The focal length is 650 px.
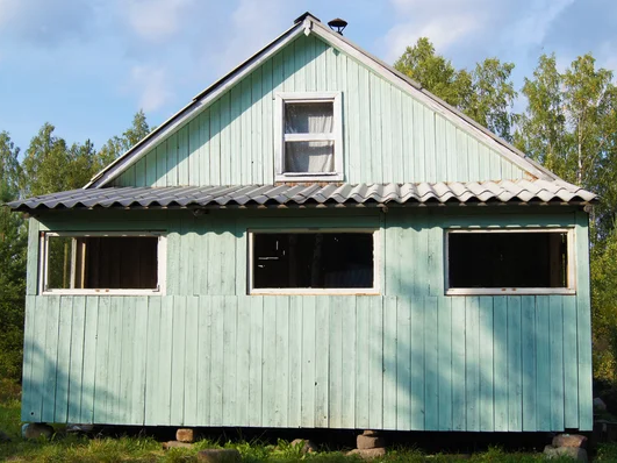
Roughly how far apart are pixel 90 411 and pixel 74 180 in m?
24.2

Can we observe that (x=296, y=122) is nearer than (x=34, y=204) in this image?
No

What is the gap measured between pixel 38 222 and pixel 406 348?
5680 millimetres

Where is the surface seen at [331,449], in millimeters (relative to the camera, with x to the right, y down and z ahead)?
(336, 3146, 9417)

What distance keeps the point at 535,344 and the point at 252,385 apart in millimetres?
3921

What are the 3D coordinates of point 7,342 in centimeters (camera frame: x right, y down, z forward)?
(-770, 284, 1688)

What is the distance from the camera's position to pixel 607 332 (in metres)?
18.6

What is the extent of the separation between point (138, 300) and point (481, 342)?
488 centimetres

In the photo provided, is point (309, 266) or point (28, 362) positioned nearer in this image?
point (28, 362)

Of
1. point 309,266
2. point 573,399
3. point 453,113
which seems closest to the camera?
point 573,399

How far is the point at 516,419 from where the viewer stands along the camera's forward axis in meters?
8.68

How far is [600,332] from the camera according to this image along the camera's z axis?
838 inches

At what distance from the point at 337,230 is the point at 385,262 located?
2.66ft

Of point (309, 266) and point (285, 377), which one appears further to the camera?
point (309, 266)

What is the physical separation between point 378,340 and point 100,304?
405cm

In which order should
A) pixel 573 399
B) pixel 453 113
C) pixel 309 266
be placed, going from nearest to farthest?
pixel 573 399 → pixel 453 113 → pixel 309 266

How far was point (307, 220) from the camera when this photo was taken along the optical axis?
932 cm

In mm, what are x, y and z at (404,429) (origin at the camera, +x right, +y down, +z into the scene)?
(1316, 2702, 8871)

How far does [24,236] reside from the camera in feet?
59.0

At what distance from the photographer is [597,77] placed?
3194cm

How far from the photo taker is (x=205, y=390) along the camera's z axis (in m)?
9.31

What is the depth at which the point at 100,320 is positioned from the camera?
9.54 m

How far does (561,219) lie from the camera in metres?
8.83
